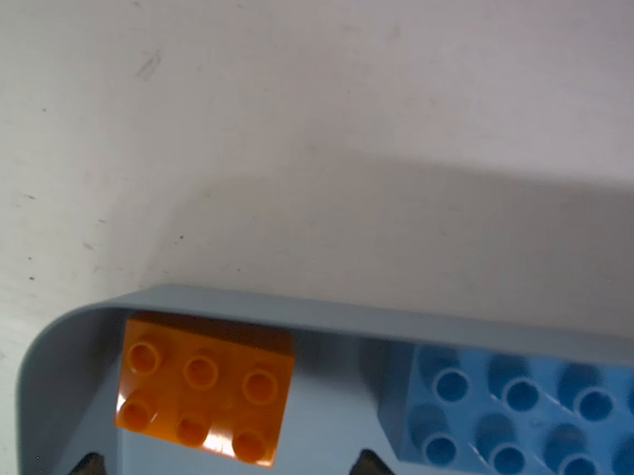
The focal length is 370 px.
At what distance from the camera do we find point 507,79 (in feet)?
0.371

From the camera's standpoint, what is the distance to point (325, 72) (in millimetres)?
107

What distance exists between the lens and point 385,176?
0.371 ft

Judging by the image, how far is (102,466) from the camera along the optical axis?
8.0 cm

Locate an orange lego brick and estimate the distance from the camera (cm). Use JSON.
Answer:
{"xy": [205, 394], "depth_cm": 9.5}

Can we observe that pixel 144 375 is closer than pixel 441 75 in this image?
Yes

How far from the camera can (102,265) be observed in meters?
0.107

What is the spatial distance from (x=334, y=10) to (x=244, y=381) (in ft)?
0.315

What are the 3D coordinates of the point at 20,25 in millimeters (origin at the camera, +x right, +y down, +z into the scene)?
(-87, -59, 96)

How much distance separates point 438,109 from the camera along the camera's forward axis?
0.112 meters

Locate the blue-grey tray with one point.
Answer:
(77, 338)

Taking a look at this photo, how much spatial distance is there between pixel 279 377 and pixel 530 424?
0.208 feet

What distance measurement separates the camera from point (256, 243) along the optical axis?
0.111 meters

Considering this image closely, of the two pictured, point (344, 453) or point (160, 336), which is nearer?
point (160, 336)

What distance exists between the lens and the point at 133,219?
0.349 feet

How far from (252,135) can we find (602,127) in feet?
0.299

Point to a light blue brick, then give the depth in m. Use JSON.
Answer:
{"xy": [541, 416], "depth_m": 0.105}

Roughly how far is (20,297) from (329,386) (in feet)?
0.355

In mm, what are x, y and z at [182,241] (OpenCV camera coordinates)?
(-42, 1, 109)
